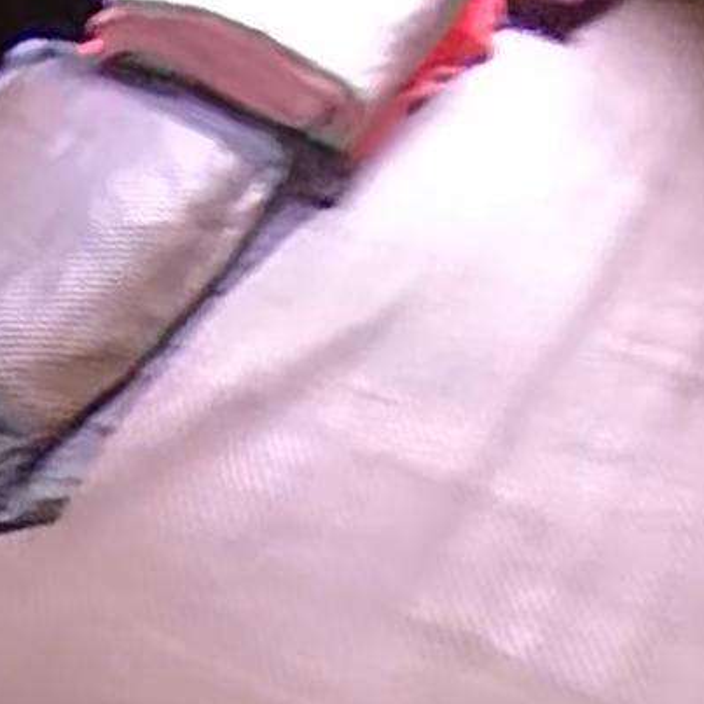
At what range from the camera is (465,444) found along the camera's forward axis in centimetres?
127.7

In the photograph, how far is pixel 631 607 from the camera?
1.064 meters

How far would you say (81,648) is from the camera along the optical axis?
103.2cm

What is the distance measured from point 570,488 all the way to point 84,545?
468 millimetres

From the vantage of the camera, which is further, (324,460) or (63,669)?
(324,460)

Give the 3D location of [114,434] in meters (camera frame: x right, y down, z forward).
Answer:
(-0.241, 0.083, 1.258)

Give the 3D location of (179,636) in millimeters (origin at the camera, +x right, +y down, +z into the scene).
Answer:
(-149, 245, 1057)

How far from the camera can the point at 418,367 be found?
4.432ft

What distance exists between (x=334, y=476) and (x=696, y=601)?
14.09 inches

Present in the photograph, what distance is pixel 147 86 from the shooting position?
1.475m

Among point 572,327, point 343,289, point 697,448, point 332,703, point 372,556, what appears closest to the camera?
point 332,703

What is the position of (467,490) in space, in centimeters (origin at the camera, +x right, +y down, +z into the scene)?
(11.0, 13.3, 119.9)

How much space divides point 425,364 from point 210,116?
0.384 meters

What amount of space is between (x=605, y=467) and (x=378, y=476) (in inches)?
9.17

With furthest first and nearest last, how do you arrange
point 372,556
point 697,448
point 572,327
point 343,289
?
point 343,289 → point 572,327 → point 697,448 → point 372,556

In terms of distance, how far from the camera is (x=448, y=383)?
1.344 metres

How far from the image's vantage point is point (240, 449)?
1.259 meters

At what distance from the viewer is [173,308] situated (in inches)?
50.41

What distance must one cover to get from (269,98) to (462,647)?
0.666 metres

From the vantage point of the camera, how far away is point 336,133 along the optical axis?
58.44 inches

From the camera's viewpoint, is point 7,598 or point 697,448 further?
point 697,448

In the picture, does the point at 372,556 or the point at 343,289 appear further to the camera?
the point at 343,289

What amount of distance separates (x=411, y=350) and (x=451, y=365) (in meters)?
0.048
